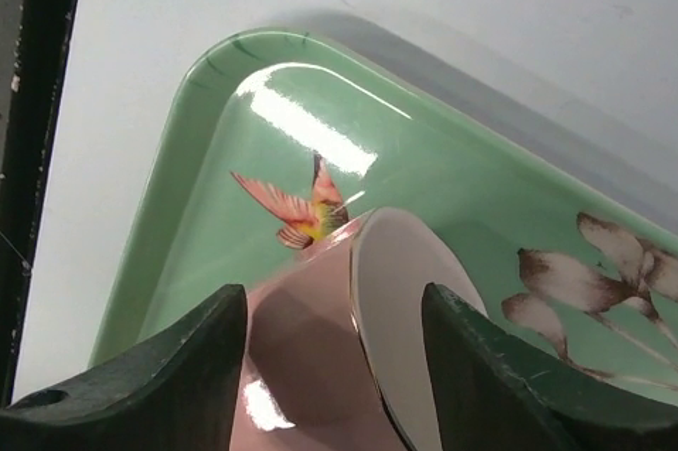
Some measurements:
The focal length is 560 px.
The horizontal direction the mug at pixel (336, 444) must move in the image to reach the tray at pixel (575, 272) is right.
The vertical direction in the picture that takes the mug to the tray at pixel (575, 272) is up.
